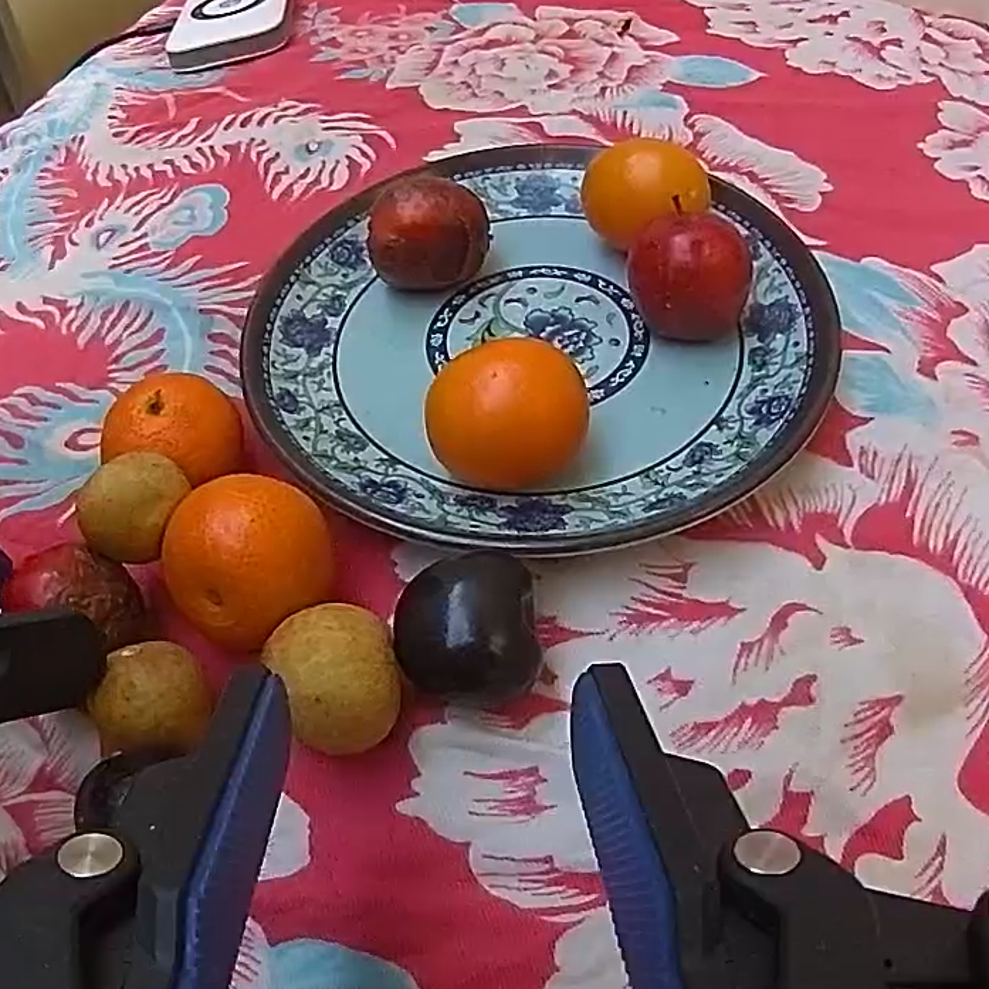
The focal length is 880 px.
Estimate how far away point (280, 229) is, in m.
0.28
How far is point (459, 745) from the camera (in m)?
0.16
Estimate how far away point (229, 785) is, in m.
0.09
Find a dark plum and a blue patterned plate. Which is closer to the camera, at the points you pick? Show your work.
Dark plum: at (464, 626), depth ≈ 15.2 cm
Blue patterned plate: at (291, 392), depth ≈ 21.3 cm
Depths: 15.2 < 21.3
Closer: dark plum
